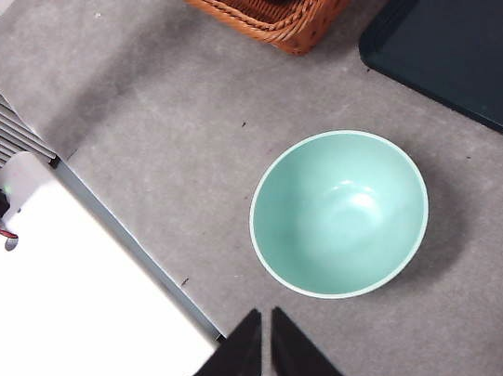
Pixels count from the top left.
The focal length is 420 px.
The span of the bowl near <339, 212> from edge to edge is 0.123 m.
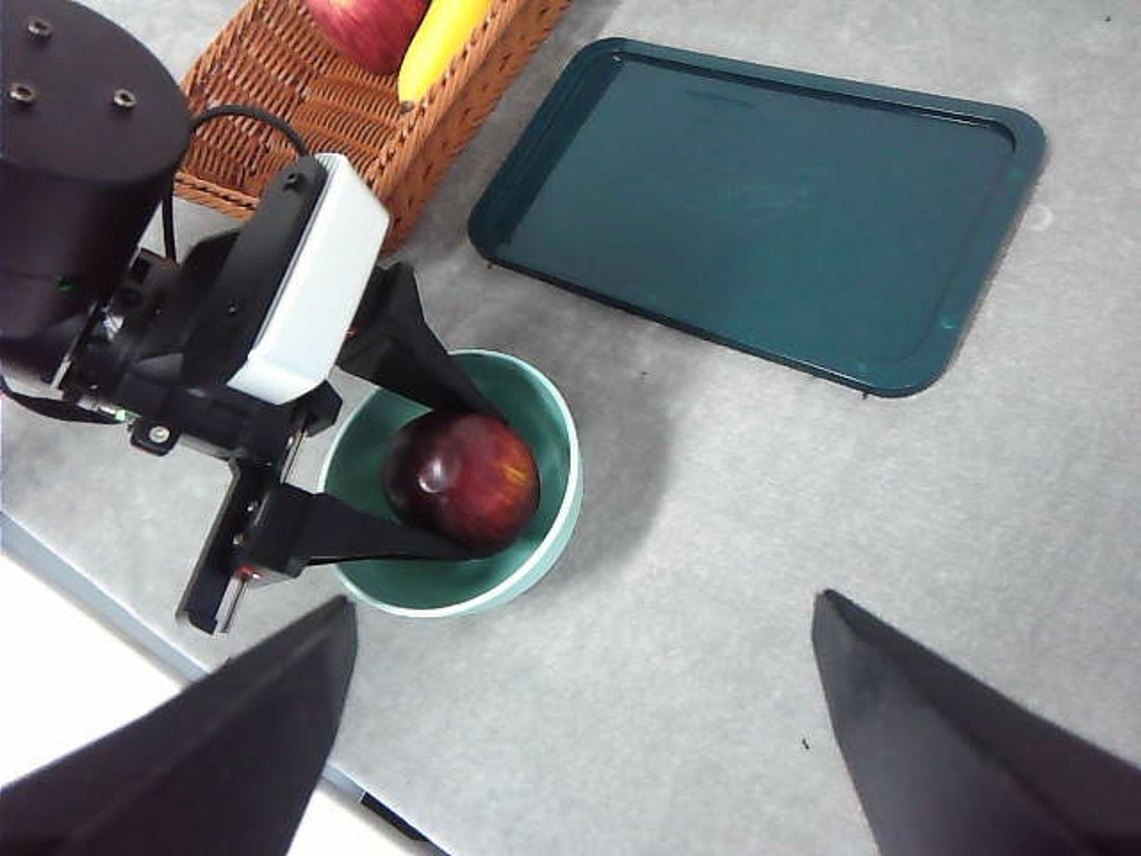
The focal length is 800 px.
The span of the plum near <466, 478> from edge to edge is 0.064 m.
